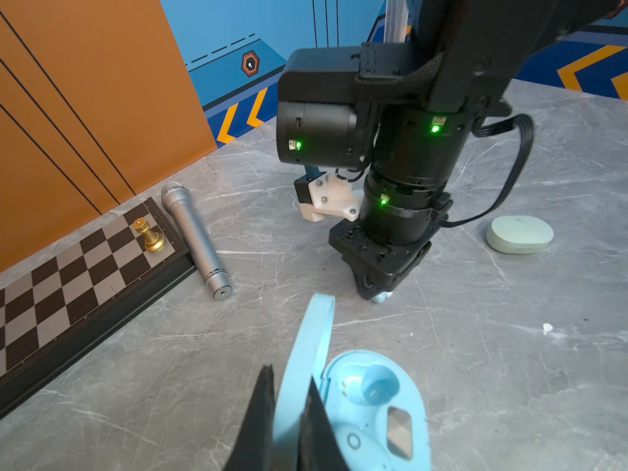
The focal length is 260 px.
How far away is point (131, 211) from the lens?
40.5cm

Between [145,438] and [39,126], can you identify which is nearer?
[145,438]

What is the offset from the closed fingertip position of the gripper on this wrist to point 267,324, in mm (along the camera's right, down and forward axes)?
(-46, 50, 219)

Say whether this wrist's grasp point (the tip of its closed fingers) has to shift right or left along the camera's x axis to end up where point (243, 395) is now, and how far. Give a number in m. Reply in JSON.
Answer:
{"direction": "left", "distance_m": 0.063}

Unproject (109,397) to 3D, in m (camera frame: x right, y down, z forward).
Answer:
(-0.230, 0.170, 0.275)

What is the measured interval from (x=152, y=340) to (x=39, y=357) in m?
0.120

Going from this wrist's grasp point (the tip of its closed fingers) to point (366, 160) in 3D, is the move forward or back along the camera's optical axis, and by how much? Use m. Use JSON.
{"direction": "forward", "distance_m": 0.099}

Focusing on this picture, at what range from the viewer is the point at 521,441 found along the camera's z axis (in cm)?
23.9

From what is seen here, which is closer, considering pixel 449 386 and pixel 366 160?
pixel 366 160

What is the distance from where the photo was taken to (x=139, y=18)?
0.390 meters

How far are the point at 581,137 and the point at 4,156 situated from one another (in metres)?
0.901

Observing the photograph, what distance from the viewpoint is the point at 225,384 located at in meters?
0.277

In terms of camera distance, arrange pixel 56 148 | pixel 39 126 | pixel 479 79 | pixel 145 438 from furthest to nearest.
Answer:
pixel 56 148, pixel 39 126, pixel 145 438, pixel 479 79

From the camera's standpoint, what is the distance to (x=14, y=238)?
411mm

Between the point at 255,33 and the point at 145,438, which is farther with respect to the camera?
the point at 255,33

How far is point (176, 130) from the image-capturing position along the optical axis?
1.675 ft

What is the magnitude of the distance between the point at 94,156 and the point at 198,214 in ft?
0.723

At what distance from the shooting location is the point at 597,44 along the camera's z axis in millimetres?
541

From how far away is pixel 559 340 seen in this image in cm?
28.4

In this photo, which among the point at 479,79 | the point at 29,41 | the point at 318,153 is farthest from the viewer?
the point at 29,41

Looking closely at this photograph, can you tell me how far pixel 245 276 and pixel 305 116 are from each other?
0.242 meters

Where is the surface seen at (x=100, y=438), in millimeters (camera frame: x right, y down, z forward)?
(-220, 196, 252)

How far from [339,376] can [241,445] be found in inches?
2.11

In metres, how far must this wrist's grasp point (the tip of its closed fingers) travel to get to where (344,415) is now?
0.025

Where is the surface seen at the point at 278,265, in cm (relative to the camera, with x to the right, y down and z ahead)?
(-5.1, 3.8, 36.1)

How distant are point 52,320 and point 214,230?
227 millimetres

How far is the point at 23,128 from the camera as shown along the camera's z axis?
0.355m
